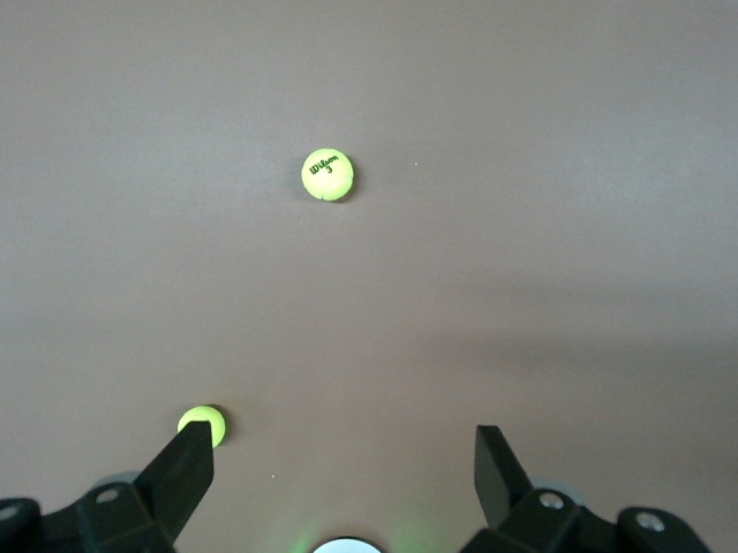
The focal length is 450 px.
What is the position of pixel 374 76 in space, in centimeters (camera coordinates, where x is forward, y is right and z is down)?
(61.3, 0.2, -28.3)

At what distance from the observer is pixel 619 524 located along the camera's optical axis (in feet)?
0.327

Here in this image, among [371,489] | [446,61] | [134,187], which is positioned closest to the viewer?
[446,61]

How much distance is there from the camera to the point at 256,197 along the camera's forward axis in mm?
644

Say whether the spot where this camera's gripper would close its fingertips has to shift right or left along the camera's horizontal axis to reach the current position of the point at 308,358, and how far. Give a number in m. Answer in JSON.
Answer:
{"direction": "left", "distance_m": 0.087}

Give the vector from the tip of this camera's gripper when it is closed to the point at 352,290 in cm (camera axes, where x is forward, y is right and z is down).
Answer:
(49.5, -2.0, -4.8)

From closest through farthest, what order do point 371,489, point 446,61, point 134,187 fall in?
point 446,61 < point 134,187 < point 371,489

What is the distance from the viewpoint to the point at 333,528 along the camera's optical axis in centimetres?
72.0

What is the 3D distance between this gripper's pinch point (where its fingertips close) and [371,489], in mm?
604

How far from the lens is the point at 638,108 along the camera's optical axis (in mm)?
608

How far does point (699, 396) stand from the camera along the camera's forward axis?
667 mm

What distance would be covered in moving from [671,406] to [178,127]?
83.7 centimetres

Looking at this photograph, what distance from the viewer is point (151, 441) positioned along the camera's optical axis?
706 millimetres

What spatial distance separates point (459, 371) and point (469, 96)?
39.6cm

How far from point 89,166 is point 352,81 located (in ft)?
1.313

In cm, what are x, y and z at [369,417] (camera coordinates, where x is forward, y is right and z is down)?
(68.8, -0.5, 21.0)

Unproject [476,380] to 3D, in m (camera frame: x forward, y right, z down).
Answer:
(0.674, 0.157, 0.150)

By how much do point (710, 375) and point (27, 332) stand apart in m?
1.042

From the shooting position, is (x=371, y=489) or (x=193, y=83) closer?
(x=193, y=83)

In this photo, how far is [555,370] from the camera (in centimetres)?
66.7

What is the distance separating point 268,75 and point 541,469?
2.339 ft

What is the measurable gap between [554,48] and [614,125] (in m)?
0.133

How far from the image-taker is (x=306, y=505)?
715 millimetres

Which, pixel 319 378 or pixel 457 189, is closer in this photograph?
pixel 457 189

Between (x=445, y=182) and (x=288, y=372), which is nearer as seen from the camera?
(x=445, y=182)

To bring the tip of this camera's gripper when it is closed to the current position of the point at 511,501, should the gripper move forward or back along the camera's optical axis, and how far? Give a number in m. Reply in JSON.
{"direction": "back", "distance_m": 0.049}

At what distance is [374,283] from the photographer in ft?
2.154
